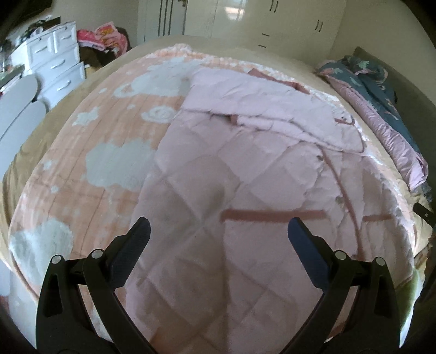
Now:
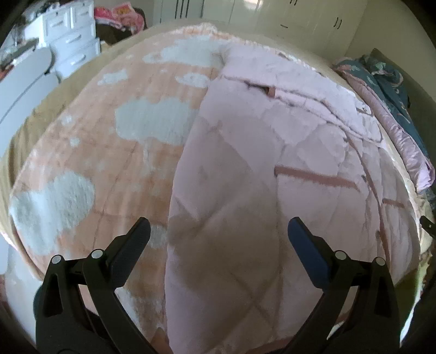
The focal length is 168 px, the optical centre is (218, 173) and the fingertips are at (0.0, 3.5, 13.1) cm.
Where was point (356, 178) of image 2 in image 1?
[327, 204]
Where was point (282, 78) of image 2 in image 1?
[244, 103]
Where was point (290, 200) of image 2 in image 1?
[236, 245]
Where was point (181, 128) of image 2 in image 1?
[141, 173]
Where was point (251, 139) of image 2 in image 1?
[200, 183]
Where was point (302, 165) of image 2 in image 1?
[256, 204]
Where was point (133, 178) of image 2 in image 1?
[101, 224]
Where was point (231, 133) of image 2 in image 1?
[180, 180]
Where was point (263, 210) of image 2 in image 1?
[204, 258]
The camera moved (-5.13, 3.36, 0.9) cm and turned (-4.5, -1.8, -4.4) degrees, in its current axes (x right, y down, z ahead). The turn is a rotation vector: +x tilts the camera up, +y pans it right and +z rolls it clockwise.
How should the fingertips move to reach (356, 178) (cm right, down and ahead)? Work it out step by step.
Match in image 1: (327, 204)
Lens distortion: too large to triangulate
Depth by eye ≈ 19.8 cm
Right of the camera ≈ 21.8 cm
Down from the camera ≈ 0.8 cm
Offset = (right, down, depth) - fingertips = (21.8, 0.8, 19.8) - (0.0, 3.5, 13.1) = (21.8, -2.7, 6.7) cm
Is that point where the fingertips would close? no
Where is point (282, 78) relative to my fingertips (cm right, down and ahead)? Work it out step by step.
Match in image 1: (244, 103)
Lens distortion: too large to triangulate
Depth by eye ≈ 25.0 cm
Right of the camera ≈ 11.5 cm
Down from the camera ≈ -17.1 cm
Offset = (right, down, depth) - fingertips = (11.5, -17.1, 25.0) - (0.0, 3.5, 13.1) = (11.5, -20.6, 11.9) cm
Is that point where the fingertips would close? no
